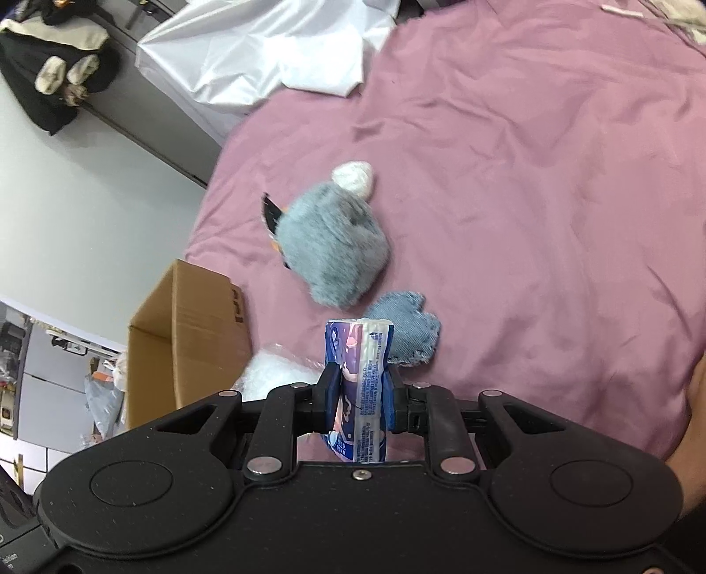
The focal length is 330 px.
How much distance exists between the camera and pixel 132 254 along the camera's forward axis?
1.149m

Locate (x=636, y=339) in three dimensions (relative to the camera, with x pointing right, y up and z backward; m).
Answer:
(0.152, -0.027, -0.135)

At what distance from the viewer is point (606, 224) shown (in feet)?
0.531

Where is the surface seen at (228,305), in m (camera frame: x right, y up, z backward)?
(-0.138, -0.015, -0.323)

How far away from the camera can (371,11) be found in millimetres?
451

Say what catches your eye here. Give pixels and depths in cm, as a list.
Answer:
- blue tissue pack (360, 380): 12.2 cm

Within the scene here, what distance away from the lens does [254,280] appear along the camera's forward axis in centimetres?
35.9

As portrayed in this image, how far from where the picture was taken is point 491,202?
214mm

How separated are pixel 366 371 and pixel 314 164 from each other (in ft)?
1.029

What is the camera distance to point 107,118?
3.283 feet

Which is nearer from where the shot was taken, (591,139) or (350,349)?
(350,349)

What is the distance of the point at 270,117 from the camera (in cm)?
50.4

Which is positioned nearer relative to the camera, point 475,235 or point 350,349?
point 350,349

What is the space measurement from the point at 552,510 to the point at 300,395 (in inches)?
2.99

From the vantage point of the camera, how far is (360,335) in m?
0.124

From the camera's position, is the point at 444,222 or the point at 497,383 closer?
the point at 497,383

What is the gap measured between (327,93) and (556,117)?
33.8 cm

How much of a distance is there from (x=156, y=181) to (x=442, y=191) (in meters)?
1.515
